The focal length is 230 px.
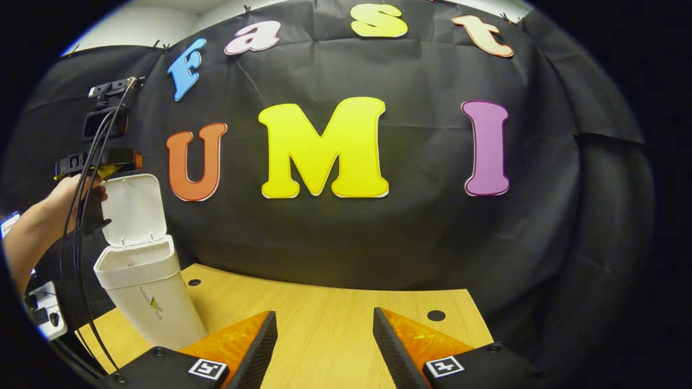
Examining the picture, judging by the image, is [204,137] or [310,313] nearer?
[310,313]

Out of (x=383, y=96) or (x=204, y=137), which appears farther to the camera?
(x=204, y=137)

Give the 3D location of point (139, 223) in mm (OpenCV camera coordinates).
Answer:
(-563, 71, 398)

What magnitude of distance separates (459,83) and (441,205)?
0.403 metres

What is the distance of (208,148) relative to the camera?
2.028ft

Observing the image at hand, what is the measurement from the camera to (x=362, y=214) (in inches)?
22.92

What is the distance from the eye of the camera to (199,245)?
0.694 m

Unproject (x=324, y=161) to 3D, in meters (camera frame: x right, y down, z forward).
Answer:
(-0.056, -0.101, 0.577)

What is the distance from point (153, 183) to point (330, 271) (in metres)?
0.614

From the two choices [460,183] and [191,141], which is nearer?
[460,183]

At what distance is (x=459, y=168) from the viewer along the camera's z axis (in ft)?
1.698

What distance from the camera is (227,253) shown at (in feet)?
2.236

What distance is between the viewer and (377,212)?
0.575 metres

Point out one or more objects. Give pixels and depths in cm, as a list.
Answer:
- bin [149,291]: 25.6 cm

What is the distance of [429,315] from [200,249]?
85.4 centimetres

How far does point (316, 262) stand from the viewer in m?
0.644

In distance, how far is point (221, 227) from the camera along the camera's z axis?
25.93 inches

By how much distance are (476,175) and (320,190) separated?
42.7 centimetres
